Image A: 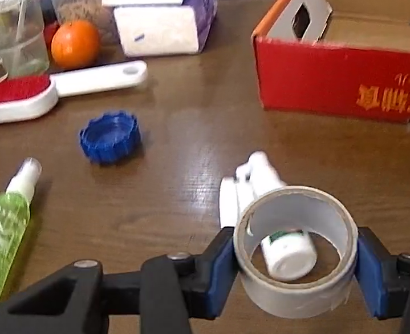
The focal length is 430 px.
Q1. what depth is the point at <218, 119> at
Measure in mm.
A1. Around 384 mm

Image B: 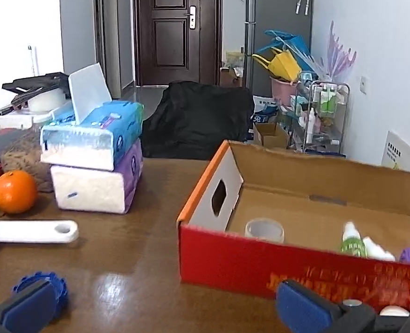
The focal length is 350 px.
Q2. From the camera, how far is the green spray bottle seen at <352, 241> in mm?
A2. Around 363 mm

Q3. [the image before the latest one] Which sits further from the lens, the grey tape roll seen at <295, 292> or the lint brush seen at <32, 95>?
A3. The lint brush

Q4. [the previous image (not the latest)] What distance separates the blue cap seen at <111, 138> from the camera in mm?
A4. Around 377 mm

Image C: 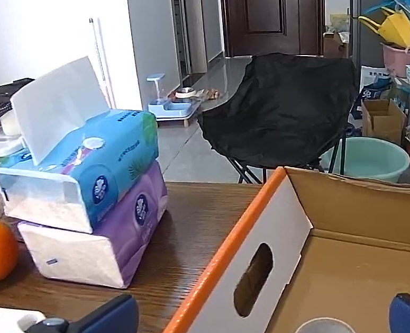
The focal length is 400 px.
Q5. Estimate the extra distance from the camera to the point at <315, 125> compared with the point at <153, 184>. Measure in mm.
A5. Around 1052 mm

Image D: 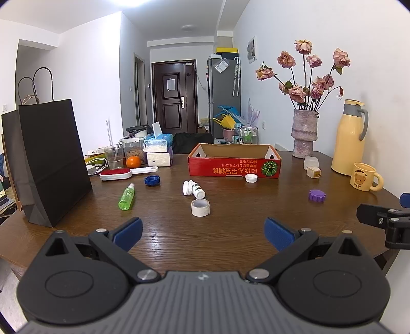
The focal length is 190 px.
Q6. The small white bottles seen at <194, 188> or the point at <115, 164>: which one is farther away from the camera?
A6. The point at <115, 164>

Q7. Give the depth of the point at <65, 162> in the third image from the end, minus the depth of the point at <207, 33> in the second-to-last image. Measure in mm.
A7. -3584 mm

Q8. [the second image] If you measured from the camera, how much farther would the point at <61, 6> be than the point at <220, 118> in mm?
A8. Around 636 mm

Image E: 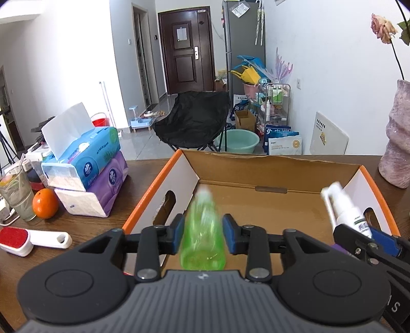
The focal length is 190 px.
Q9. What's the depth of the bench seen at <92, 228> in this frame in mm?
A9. Around 281 mm

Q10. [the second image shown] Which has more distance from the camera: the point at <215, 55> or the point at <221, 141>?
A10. The point at <215, 55>

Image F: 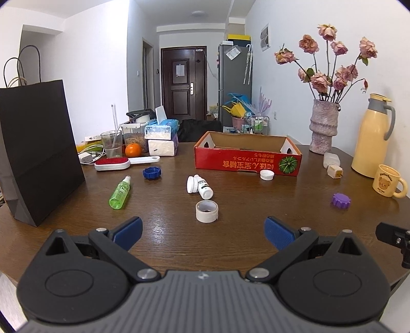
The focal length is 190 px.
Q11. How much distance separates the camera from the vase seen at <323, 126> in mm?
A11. Around 696 mm

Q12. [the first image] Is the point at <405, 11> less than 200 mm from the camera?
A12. No

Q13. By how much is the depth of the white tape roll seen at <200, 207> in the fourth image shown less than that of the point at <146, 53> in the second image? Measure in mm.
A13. 4162 mm

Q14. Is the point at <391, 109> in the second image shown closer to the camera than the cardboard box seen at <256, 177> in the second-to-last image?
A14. No

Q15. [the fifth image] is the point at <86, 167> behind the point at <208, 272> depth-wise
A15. Yes

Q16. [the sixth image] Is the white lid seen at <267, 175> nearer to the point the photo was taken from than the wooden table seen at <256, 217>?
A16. No

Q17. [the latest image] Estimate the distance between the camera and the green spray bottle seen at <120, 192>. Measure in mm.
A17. Around 423 mm

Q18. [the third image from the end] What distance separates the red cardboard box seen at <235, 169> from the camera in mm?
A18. Around 669 mm

